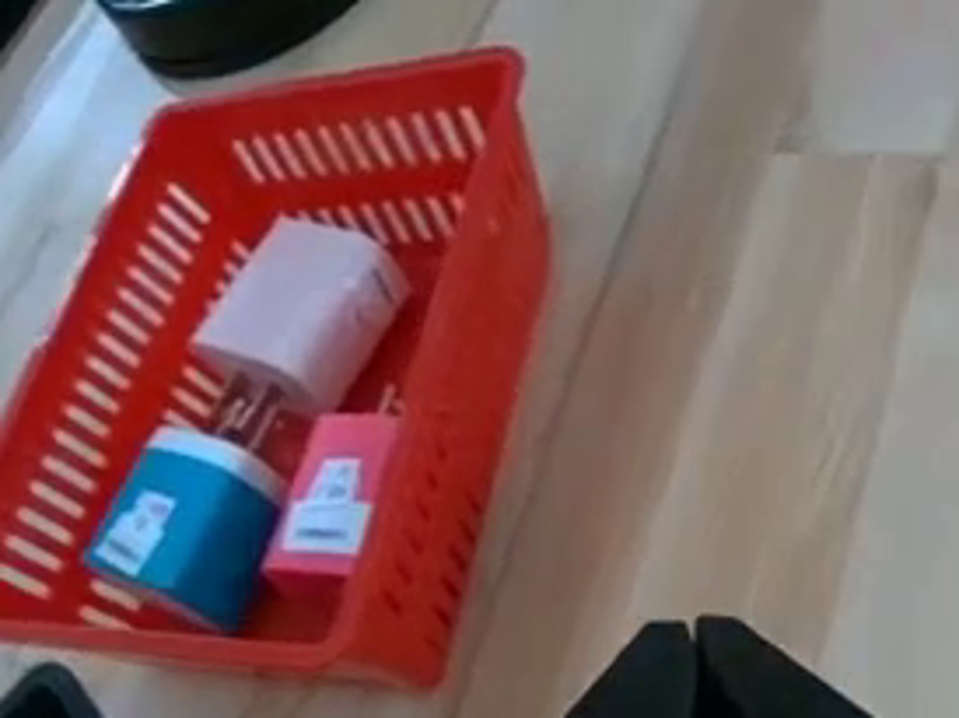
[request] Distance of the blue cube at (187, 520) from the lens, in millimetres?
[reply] Roughly 261 mm from the viewpoint.
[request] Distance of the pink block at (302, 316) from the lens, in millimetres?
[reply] Roughly 288 mm from the viewpoint.
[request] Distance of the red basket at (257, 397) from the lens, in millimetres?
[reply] Roughly 289 mm from the viewpoint.
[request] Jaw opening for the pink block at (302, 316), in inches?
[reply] Close to 1.7 in.
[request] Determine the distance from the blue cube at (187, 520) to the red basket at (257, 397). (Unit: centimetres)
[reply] ~4.2 cm
